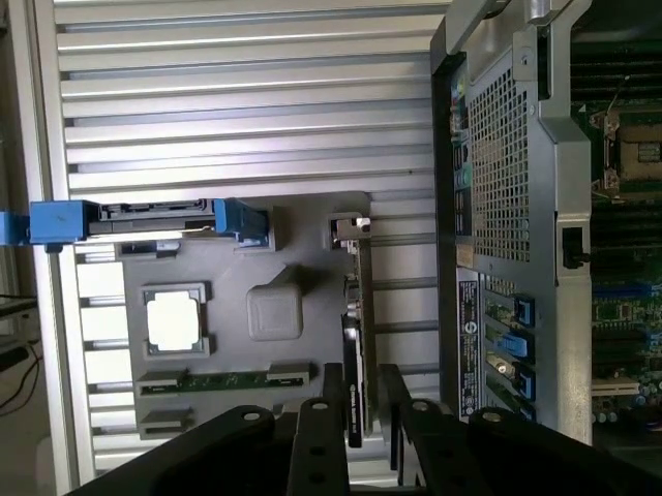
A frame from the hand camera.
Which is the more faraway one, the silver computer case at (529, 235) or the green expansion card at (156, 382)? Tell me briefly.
The green expansion card sits farther back.
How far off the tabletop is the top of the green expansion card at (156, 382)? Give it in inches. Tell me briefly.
It reaches 1.4 inches.
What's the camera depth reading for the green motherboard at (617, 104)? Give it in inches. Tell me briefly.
The green motherboard at (617, 104) sits about 13.2 inches away.
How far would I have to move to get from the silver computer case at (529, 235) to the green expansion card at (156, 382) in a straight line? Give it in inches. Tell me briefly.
My estimate is 11.7 inches.
